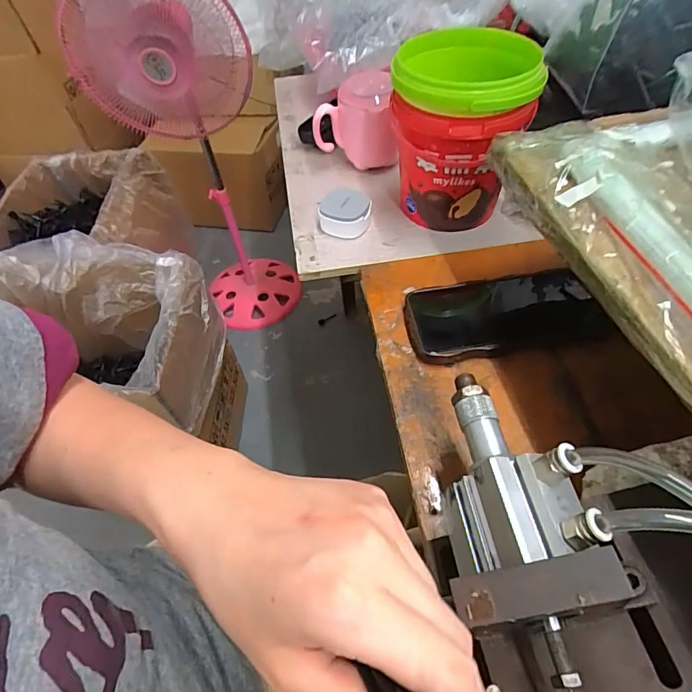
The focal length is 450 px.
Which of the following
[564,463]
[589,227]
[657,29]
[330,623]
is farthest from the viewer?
[657,29]

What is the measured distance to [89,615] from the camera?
0.178 metres

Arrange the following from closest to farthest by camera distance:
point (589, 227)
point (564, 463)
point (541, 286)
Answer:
point (564, 463) < point (589, 227) < point (541, 286)

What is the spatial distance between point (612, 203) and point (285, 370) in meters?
1.112

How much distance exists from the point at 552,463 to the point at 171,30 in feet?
3.447

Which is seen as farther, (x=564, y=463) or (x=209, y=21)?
(x=209, y=21)

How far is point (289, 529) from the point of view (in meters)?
0.163

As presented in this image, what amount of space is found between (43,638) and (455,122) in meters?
0.426

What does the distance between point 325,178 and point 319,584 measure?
506mm

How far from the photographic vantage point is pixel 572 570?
188 mm

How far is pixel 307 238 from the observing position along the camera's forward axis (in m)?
0.499

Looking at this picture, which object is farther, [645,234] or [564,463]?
[645,234]

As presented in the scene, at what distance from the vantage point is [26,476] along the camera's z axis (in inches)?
9.49

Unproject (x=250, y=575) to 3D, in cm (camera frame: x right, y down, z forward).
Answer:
(-3.3, 7.9, 15.6)

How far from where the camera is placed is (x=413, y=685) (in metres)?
0.137

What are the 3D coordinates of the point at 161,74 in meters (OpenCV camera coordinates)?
(-0.356, -0.523, 0.867)

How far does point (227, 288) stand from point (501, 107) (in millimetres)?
1180

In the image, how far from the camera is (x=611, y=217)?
0.266m

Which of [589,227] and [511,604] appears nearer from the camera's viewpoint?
[511,604]

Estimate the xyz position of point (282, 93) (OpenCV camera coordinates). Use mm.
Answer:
(-102, -403, 717)

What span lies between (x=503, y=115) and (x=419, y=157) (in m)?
0.082

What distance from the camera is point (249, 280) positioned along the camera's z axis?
143.5cm

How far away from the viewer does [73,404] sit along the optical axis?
260 millimetres
